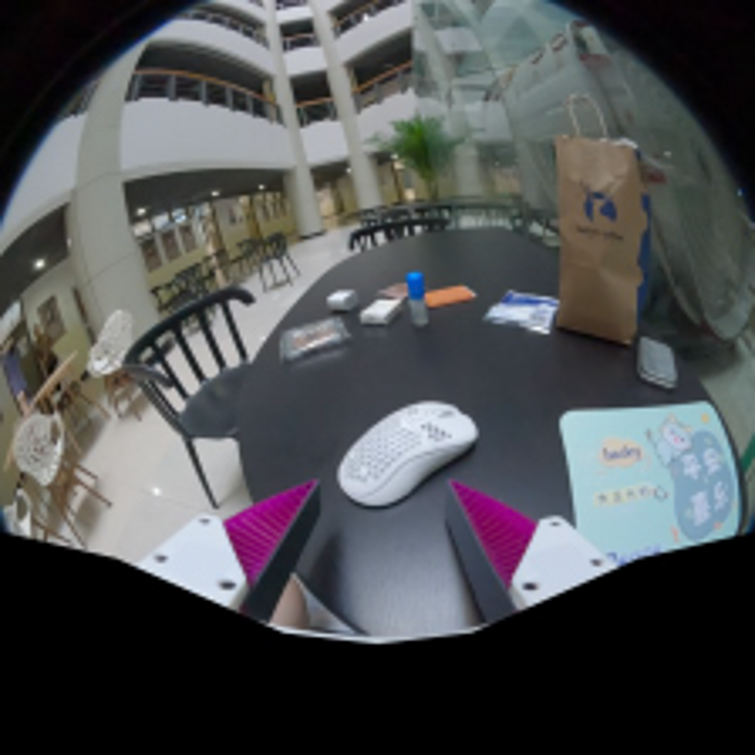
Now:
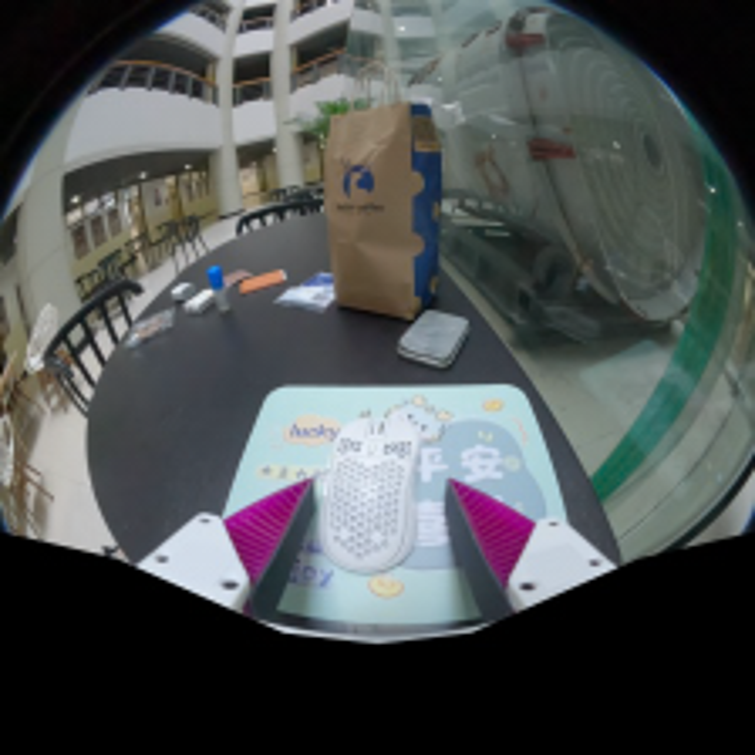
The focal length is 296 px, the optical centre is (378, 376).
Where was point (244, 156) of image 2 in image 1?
[318, 177]
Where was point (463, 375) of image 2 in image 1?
[683, 395]
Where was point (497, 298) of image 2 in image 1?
hidden
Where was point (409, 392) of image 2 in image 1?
[664, 411]
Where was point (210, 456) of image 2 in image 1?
[532, 495]
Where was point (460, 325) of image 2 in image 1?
[667, 351]
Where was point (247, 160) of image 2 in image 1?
[321, 180]
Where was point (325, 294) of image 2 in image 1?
[540, 315]
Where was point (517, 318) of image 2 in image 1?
hidden
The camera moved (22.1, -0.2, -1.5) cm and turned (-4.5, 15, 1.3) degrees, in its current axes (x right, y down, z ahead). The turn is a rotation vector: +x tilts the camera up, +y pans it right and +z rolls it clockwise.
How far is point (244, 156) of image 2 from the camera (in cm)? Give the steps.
Match in image 1: (318, 177)
Lens distortion: too large to triangulate
Estimated depth: about 527.0 cm
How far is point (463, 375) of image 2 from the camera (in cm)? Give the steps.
Match in image 1: (683, 395)
Lens distortion: too large to triangulate
Estimated depth: about 30.3 cm
